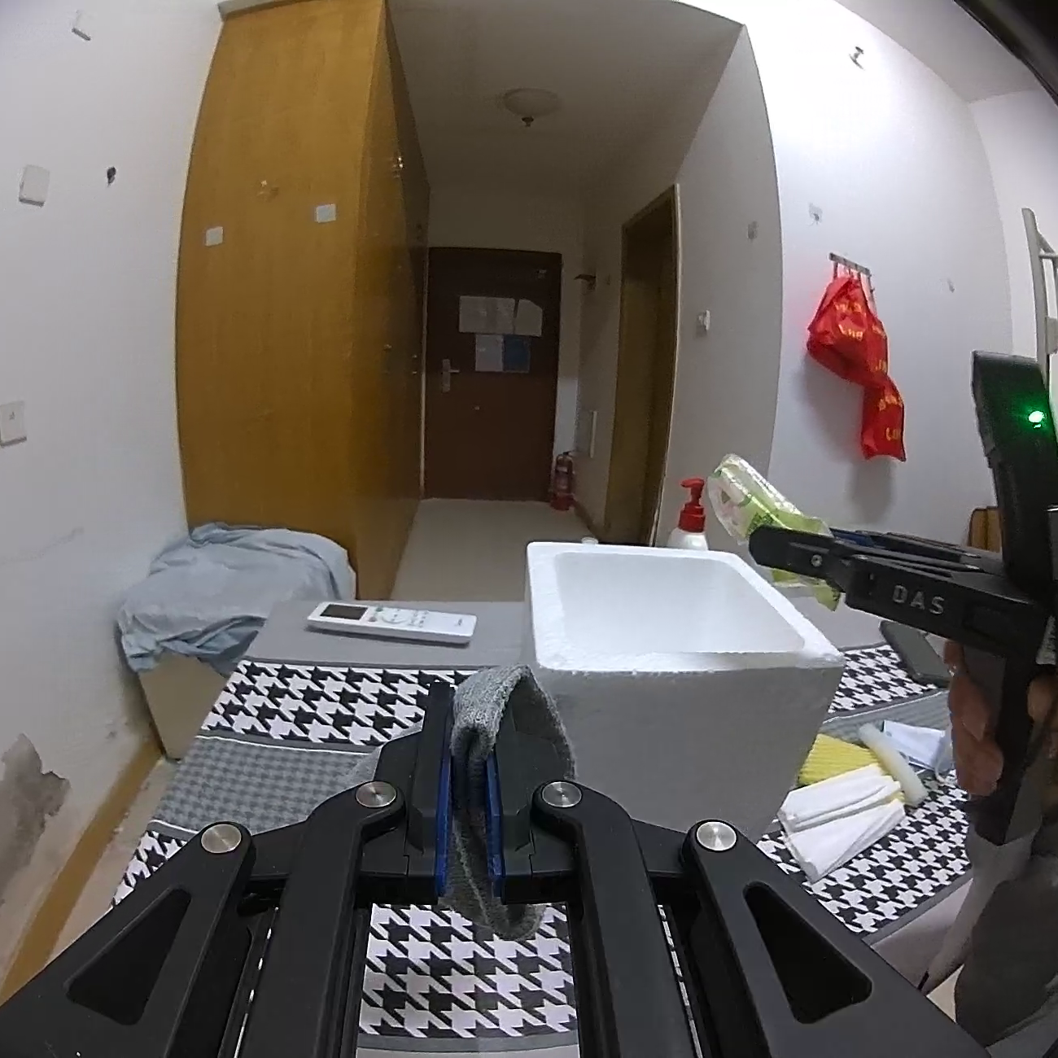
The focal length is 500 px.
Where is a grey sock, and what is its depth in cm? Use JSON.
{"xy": [475, 710], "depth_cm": 9.5}
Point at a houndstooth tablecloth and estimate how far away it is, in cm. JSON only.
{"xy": [315, 708], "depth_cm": 42.9}
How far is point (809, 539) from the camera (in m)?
0.179
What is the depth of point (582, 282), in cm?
332.4
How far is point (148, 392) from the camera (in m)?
1.163
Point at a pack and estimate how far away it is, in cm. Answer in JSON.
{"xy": [753, 496], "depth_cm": 21.1}
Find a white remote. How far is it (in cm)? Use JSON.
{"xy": [392, 623], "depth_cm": 55.6}
